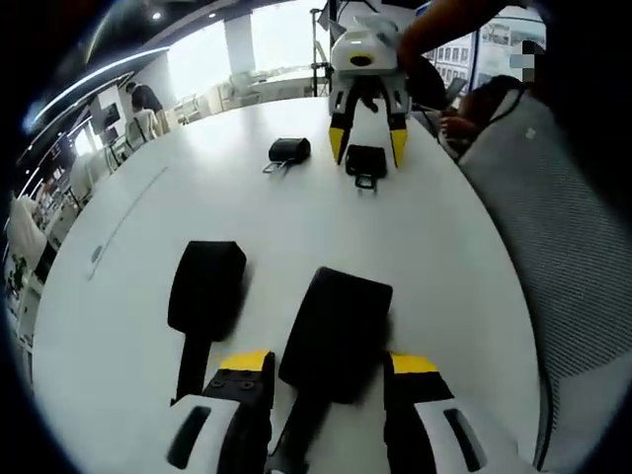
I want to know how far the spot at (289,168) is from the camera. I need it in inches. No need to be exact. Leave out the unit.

10

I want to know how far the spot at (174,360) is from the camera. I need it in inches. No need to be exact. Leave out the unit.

5

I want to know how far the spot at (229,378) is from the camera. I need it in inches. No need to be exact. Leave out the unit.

3

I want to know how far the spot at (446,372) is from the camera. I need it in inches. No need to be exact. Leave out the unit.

4

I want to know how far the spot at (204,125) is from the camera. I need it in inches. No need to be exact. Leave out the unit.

19

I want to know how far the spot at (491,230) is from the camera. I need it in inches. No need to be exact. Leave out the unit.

7

